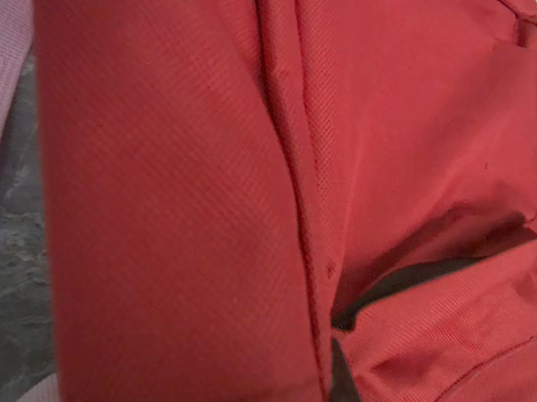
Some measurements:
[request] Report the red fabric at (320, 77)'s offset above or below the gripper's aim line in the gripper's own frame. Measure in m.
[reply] up 0.06 metres
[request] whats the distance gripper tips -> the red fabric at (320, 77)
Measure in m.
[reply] approximately 0.07 metres
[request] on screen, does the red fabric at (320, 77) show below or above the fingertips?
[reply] above
